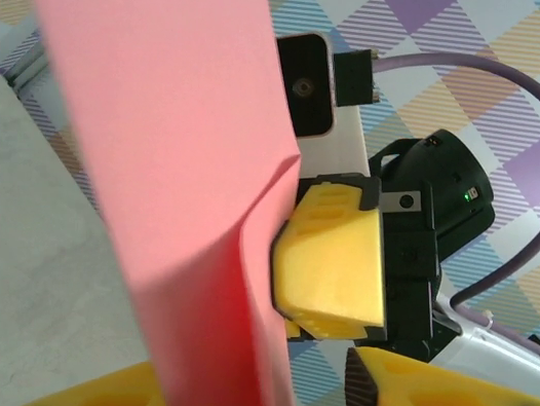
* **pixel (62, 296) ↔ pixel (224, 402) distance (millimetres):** 521
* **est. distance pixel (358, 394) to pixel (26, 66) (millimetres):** 878
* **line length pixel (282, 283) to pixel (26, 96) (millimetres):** 849
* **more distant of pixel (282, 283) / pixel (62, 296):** pixel (62, 296)
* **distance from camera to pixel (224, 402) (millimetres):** 71
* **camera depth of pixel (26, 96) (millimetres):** 771
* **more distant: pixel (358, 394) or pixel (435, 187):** pixel (435, 187)
